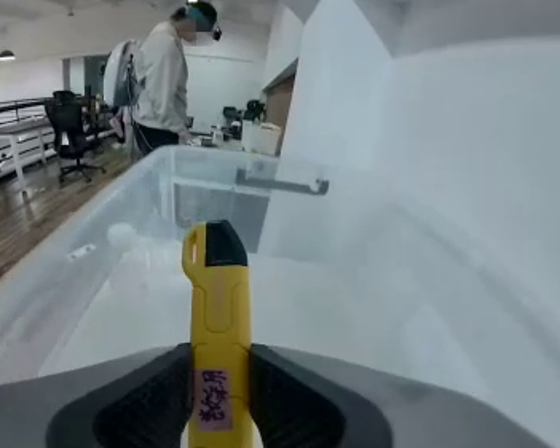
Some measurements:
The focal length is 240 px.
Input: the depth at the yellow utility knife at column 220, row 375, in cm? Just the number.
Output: 9.1
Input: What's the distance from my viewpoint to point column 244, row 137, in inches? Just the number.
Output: 70.9
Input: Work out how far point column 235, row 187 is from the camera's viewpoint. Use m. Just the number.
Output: 0.430
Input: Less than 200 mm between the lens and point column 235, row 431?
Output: yes
